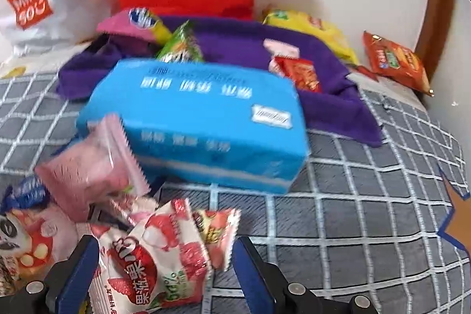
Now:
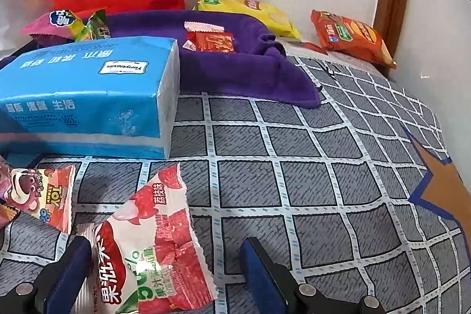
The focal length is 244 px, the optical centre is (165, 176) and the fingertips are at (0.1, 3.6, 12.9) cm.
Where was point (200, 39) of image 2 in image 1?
[289, 68]
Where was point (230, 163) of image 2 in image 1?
[329, 200]
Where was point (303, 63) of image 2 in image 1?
[365, 97]
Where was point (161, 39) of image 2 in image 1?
[282, 82]
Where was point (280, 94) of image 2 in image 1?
[355, 133]
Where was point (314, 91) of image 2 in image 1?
[378, 131]
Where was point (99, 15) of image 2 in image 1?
[190, 25]
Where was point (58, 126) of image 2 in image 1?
[197, 159]
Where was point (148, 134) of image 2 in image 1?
[284, 178]
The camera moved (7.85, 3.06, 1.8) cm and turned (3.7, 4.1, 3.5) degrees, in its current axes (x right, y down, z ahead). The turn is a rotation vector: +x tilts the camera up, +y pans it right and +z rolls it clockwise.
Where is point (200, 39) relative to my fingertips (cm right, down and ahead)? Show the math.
Match in image 1: (289, 68)
Lens distortion: too large to triangulate
Depth ≈ 22.6 cm
Right of the camera ≈ 3.7 cm
Down from the camera ≈ -14.5 cm
Offset = (right, down, depth) − fingertips = (3.7, -14.5, 22.6) − (0.1, 3.6, 12.9) = (3.6, -18.1, 9.7) cm
Is that point where the fingertips would close? no
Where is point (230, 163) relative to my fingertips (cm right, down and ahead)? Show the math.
Match in image 1: (329, 200)
Lens distortion: too large to triangulate
Depth ≈ 15.1 cm
Right of the camera = (x − centre x) × depth ÷ focal length = (230 − 165) × 15.1 ÷ 244 = 4.0 cm
Down from the camera = (y − centre y) × depth ÷ focal length = (163 − 176) × 15.1 ÷ 244 = -0.8 cm
Offset = (right, down, depth) − fingertips = (4.0, -0.8, 15.1) − (0.1, 3.6, 12.9) = (3.9, -4.4, 2.2) cm
Is that point where the fingertips would close? no
